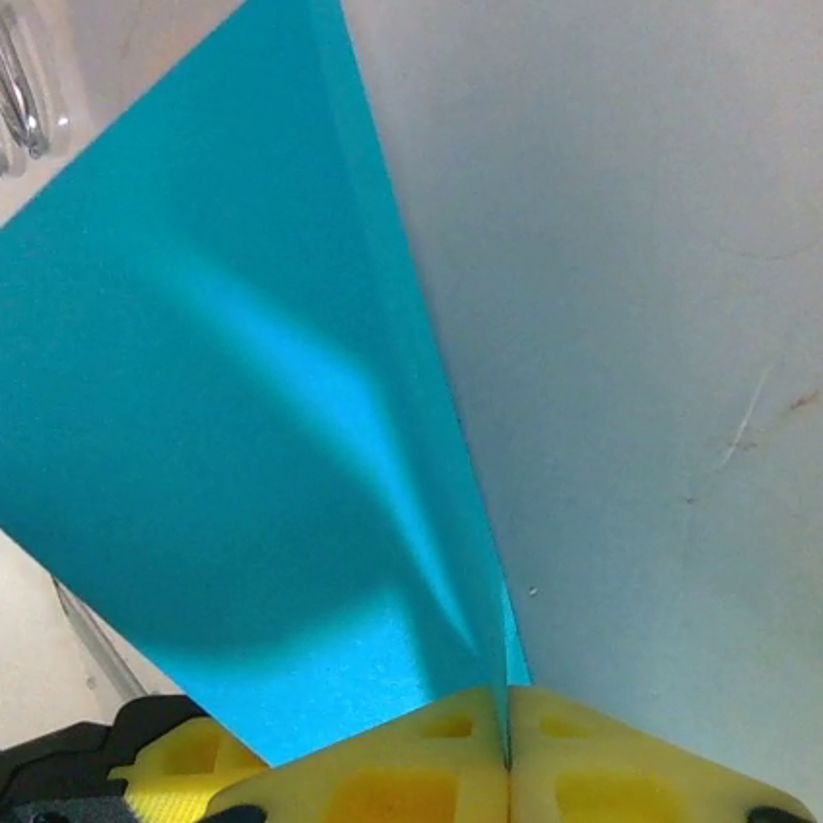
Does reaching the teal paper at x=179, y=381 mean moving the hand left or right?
left
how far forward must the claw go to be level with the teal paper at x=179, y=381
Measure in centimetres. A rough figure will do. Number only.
5
